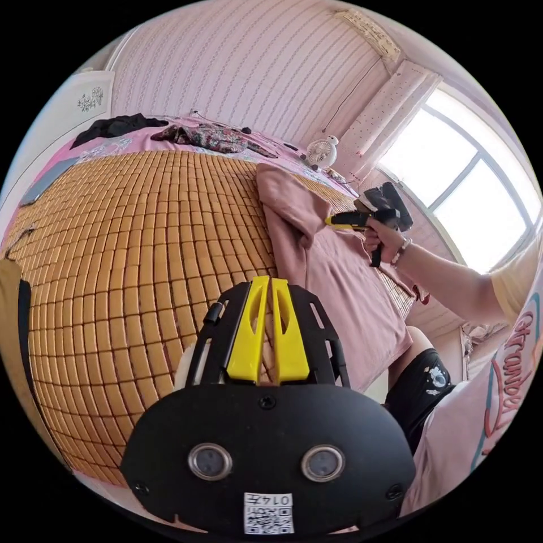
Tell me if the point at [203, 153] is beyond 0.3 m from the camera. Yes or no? yes
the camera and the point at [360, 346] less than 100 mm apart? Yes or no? no
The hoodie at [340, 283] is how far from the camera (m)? About 0.328 m.
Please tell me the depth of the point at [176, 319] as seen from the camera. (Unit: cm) 16.5 cm, roughly.
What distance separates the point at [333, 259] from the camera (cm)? About 37.0 cm.
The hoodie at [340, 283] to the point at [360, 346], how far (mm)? About 138 mm, straight-line.
